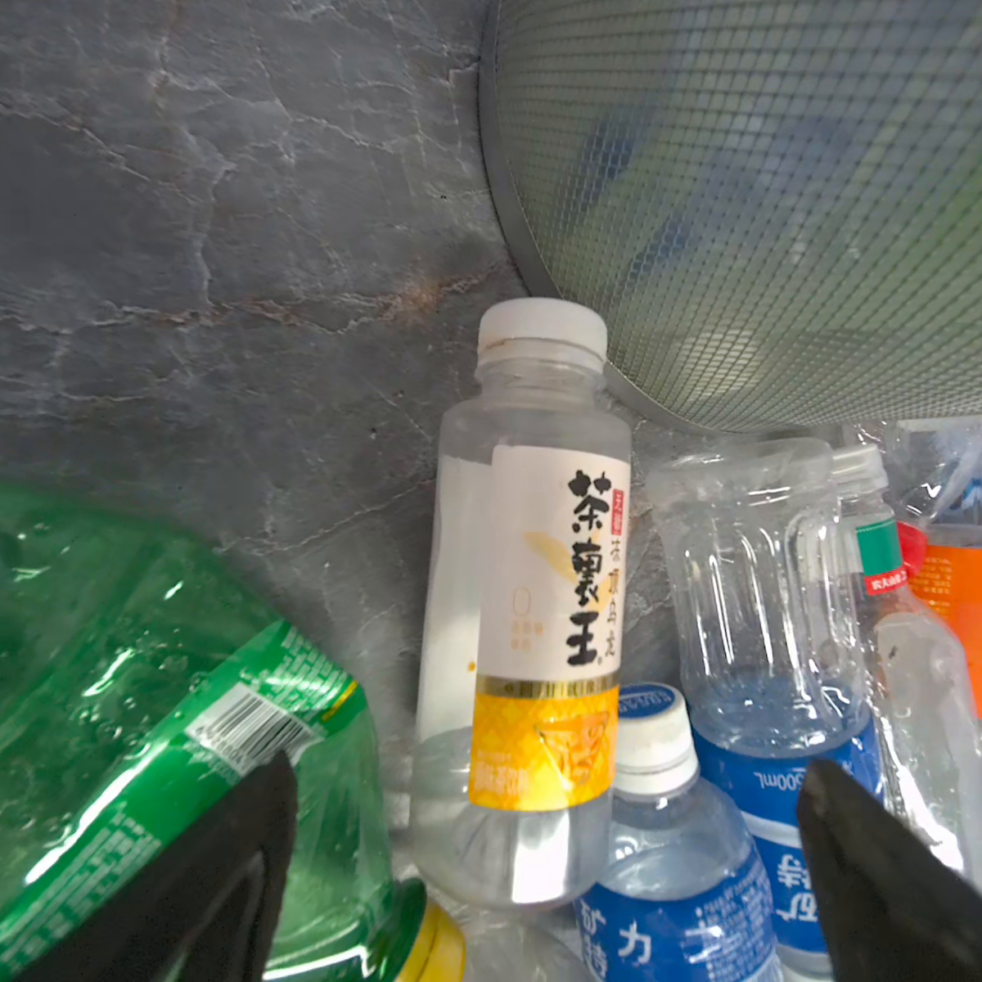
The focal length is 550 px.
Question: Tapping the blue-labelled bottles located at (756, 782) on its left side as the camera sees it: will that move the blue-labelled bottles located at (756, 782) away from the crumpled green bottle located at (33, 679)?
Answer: yes

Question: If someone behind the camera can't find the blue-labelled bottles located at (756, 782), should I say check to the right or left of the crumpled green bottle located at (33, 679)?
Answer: right

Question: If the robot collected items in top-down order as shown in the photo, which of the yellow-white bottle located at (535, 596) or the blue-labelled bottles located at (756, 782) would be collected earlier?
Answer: the yellow-white bottle

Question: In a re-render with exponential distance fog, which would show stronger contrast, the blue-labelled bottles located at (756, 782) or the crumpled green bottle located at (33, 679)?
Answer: the crumpled green bottle

